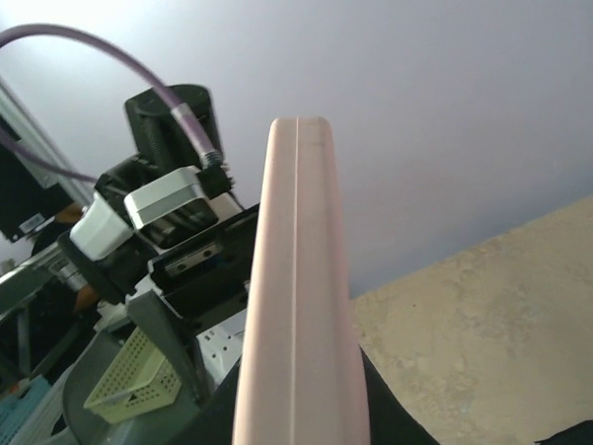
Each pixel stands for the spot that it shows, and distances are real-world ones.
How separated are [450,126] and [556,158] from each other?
0.217 meters

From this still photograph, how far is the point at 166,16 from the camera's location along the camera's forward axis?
0.660m

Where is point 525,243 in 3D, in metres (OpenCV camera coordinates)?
(0.411, 0.037, 0.682)

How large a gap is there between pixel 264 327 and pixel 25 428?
1.410m

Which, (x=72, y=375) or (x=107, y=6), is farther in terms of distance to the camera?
(x=72, y=375)

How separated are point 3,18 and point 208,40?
36.8cm

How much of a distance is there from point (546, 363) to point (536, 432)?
3.70 inches

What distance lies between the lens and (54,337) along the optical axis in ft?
10.859

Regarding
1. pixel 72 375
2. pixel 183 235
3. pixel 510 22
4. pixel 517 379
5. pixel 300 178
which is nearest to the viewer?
pixel 300 178

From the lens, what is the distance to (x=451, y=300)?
664 millimetres

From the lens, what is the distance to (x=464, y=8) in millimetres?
626

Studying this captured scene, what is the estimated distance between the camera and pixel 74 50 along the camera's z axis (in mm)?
697

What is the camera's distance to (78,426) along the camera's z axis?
945mm

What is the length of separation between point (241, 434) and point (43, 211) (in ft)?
3.186

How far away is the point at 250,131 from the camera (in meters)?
0.740

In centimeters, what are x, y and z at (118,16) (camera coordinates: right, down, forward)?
(-30.9, -35.8, 66.6)

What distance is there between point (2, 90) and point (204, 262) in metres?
0.732

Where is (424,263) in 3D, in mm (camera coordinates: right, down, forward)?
(276, 89, 827)

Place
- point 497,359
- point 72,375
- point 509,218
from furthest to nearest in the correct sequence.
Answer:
point 72,375, point 509,218, point 497,359

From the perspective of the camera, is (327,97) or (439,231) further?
(439,231)

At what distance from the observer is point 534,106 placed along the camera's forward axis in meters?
0.683

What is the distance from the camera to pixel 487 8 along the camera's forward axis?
62.4 cm
